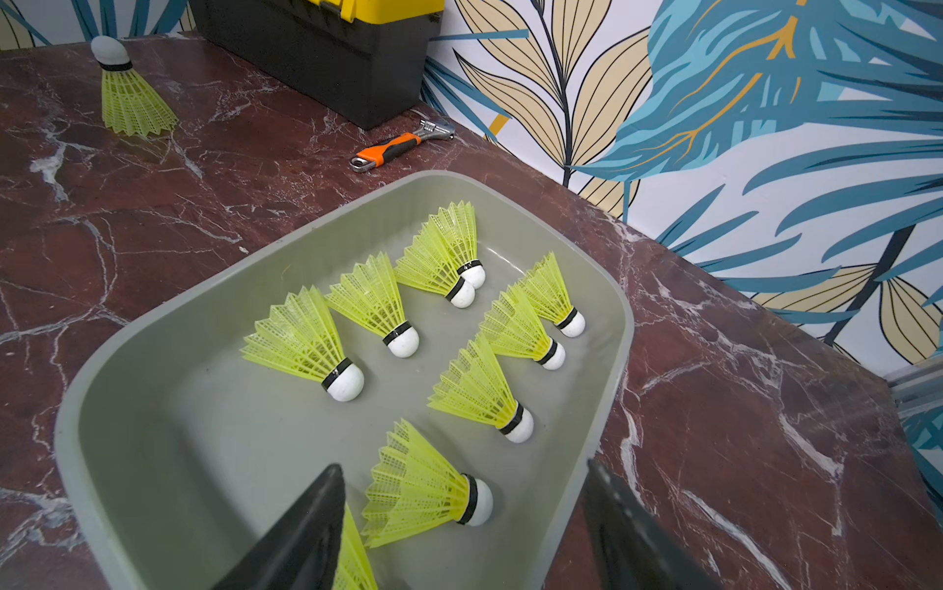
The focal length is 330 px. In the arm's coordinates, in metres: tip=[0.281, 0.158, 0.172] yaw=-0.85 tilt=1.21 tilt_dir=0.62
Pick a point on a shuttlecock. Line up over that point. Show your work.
Shuttlecock: pixel (420, 494)
Spot straight below the gripper: (400, 551)
Error right in the picture ~ 0.003 m
Error up in the picture ~ 0.020 m
Picture right, in the arm's axes = (cos(yaw), sin(yaw)) = (cos(-0.85), sin(-0.85)) = (0.660, -0.751)
Picture up, in the arm's axes = (-sin(yaw), cos(yaw)) = (0.751, 0.660)
Move = error right * picture right + error up * picture up = 0.003 * (0.660, -0.751) + 0.020 * (0.751, 0.660) = (0.017, 0.011) m
Target = tip + move = (0.281, 0.158) + (0.017, 0.011) = (0.298, 0.169) m
Length of the move = sqrt(0.017**2 + 0.011**2) = 0.02025 m
Lined up before moving (within 0.02 m)? 0.02025 >= 0.02, so no
